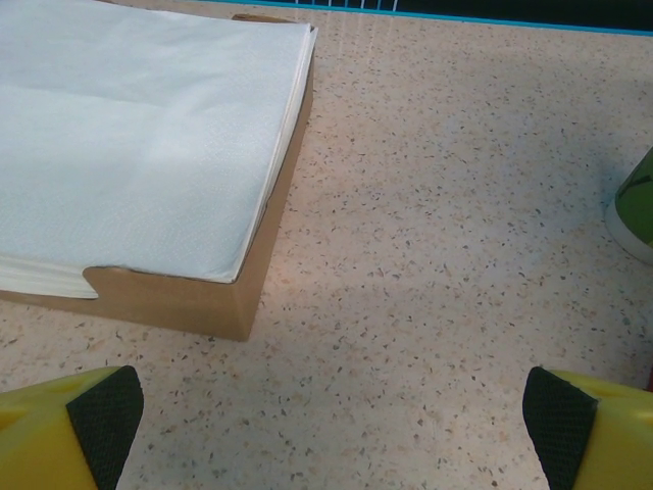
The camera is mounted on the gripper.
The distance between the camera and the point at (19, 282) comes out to 0.17 m.
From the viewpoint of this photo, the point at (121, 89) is 0.21 m away.
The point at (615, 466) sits 0.07 m from the camera.
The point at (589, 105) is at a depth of 0.35 m.
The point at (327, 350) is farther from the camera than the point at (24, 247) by 0.04 m.
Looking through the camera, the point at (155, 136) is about 0.19 m away.
